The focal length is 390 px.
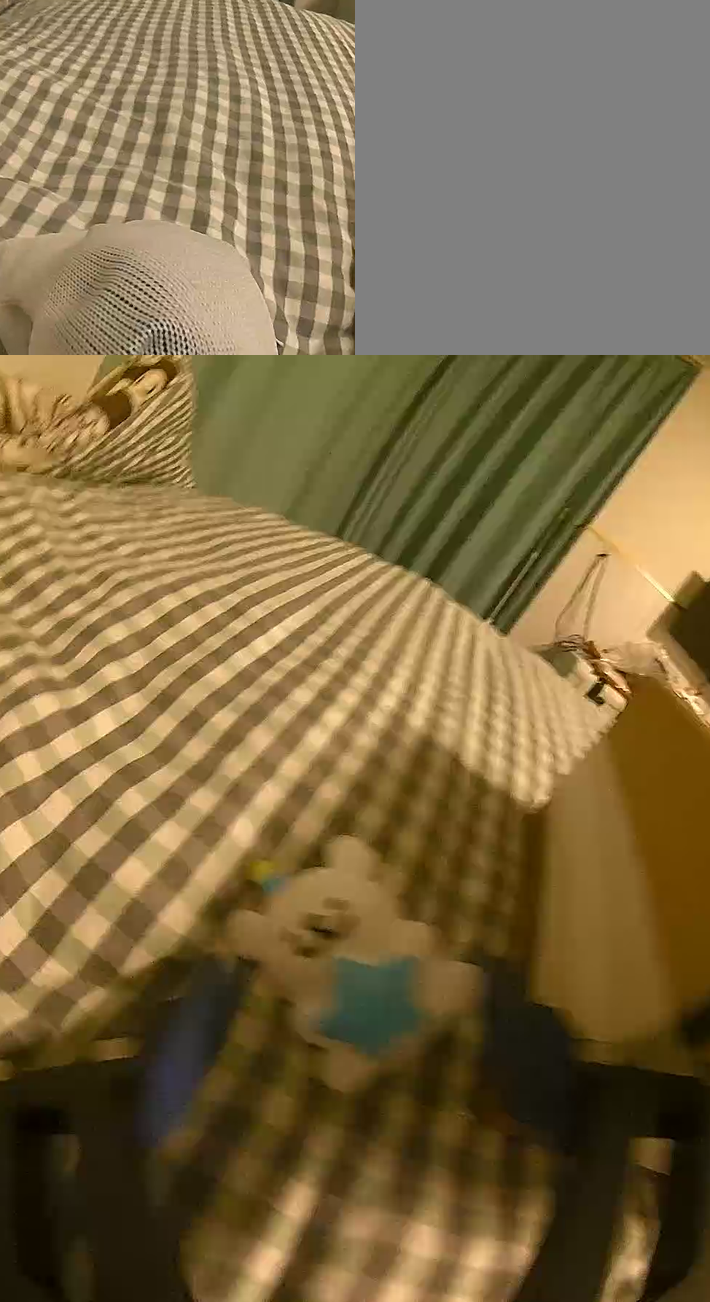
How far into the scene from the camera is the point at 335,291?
0.203 meters

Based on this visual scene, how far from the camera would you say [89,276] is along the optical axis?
0.077 metres

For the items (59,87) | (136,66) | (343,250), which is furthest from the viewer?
(136,66)

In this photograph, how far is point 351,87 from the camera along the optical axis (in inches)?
14.43

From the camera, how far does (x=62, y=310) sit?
74 millimetres

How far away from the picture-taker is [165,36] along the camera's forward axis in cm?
40.9

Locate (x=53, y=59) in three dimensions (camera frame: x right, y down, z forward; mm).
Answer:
(-110, -112, 330)

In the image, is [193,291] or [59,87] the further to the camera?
[59,87]

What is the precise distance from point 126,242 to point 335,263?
175mm

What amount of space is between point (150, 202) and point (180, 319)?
15.7cm

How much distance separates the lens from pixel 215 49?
1.283ft

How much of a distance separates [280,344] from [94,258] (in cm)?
13.7

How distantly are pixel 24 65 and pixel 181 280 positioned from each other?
272 mm

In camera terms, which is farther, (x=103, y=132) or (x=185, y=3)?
(x=185, y=3)

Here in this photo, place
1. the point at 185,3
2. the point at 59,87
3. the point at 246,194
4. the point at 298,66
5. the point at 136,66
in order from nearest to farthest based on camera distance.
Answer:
the point at 246,194 < the point at 59,87 < the point at 136,66 < the point at 298,66 < the point at 185,3

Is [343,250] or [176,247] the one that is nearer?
[176,247]

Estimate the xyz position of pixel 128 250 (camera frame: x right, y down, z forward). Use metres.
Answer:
(-0.010, 0.015, 0.080)

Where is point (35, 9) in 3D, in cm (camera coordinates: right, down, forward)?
(-19.3, -24.6, 48.4)

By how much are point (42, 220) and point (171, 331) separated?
0.454 feet

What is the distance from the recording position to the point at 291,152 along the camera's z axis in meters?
0.282

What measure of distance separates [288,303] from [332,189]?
3.92 inches

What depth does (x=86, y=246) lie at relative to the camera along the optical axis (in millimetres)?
87

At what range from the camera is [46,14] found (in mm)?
457
